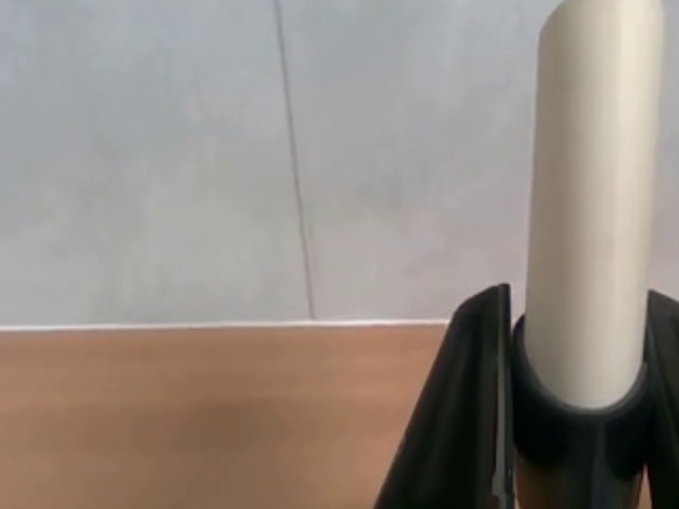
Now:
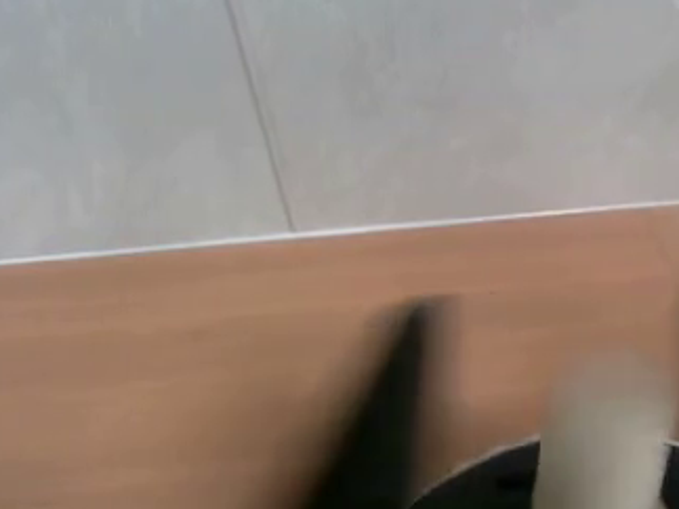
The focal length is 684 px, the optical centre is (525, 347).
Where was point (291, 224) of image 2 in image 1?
[312, 313]
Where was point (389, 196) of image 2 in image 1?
[402, 297]
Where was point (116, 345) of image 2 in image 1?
[159, 420]
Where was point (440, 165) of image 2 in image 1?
[449, 275]
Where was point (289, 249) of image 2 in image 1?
[309, 336]
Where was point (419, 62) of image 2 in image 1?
[444, 196]
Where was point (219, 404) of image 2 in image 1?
[254, 482]
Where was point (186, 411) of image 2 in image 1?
[224, 486]
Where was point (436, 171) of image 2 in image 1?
[445, 280]
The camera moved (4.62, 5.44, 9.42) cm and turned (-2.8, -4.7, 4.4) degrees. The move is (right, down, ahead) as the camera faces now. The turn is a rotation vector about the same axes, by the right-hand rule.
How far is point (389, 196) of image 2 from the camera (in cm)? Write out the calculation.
In image 1: (402, 297)
Lens distortion: small
Without the rotation = (402, 297) rotated by (2.8, 4.7, -4.4) degrees = (454, 271)
Shift in y = 271 − 196 = 75 px
Pixels from centre = 271 − 347 = -76 px
Depth = (focal length × move down − pixels from centre × move ahead) / shift = (684 × 5.44 − (-76) × 9.42) / 75 = (3720.96 − (-715.92)) / 75 = 4436.88 / 75 = 59.2 cm
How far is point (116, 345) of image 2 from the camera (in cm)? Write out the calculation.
In image 1: (159, 420)
Lens distortion: small
Without the rotation = (159, 420) rotated by (2.8, 4.7, -4.4) degrees = (235, 409)
Shift in x = 235 − 116 = 119 px
Pixels from centre = 235 − 525 = -290 px
Depth = (focal length × move right − pixels from centre × move ahead) / shift = (684 × 4.62 − (-290) × 9.42) / 119 = (3160.08 − (-2731.8)) / 119 = 5891.88 / 119 = 49.5 cm
